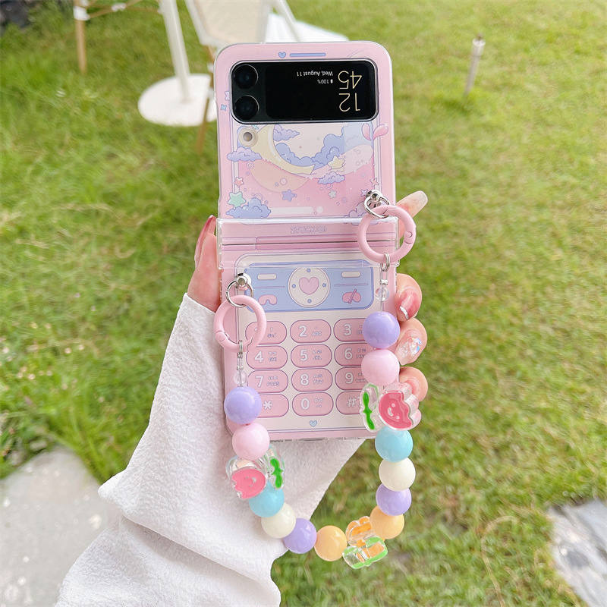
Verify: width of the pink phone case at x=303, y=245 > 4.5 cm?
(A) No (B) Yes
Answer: (B) Yes
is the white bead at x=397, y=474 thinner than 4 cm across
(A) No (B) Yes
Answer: (B) Yes
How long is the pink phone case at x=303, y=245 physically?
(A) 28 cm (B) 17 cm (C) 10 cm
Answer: (B) 17 cm
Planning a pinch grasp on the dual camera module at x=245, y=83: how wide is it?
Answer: 1 cm.
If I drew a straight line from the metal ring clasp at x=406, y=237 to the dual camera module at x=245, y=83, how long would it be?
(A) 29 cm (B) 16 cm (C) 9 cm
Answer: (C) 9 cm
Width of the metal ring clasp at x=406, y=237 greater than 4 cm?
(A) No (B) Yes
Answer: (A) No
